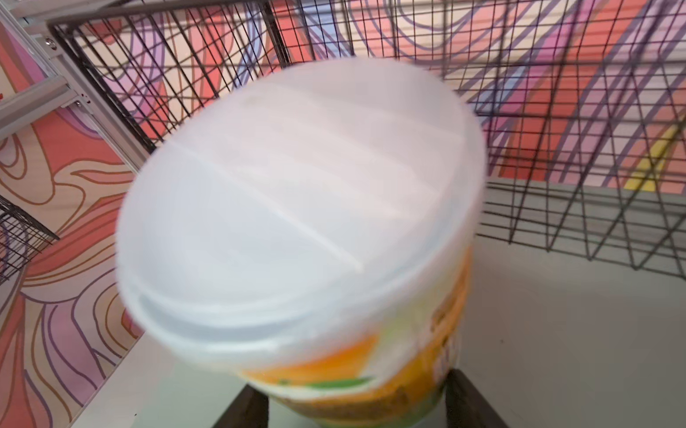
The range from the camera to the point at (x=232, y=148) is 6.4 cm.
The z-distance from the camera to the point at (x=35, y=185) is 47.8 cm.
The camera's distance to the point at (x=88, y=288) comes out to 55.8 cm.
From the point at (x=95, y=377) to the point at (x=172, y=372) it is 65.5 cm.
